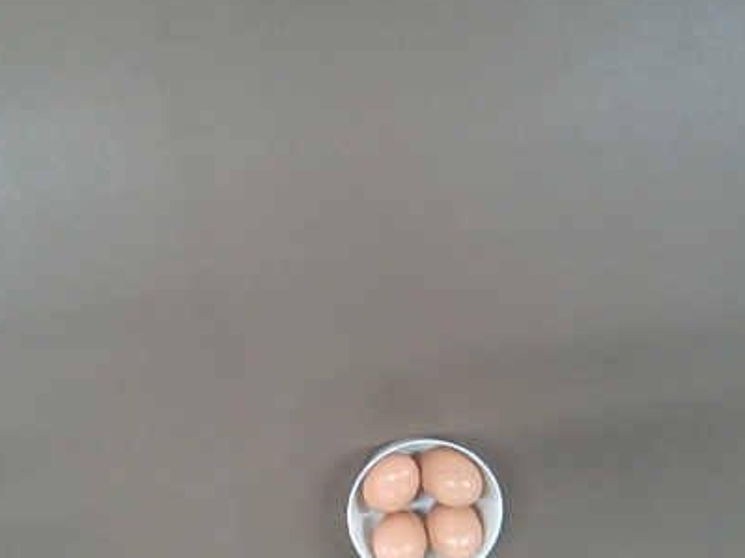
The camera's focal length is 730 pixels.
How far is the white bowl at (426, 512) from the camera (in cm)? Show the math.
Actual size ≈ 11.9 cm
Edge pixels: (348, 512), (503, 512)
Size in pixels = 503 - 348 = 155 px
Distance = focal length · actual size / size in pixels = 730 · 11.9 / 155 = 56.0 cm
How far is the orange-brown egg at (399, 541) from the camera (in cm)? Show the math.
Actual size ≈ 4.1 cm
Edge pixels: (372, 541), (426, 541)
Size in pixels = 426 - 372 = 54 px
Distance = focal length · actual size / size in pixels = 730 · 4.1 / 54 = 55.4 cm
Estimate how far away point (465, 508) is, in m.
0.55
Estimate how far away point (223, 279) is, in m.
0.56
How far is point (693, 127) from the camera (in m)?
0.54
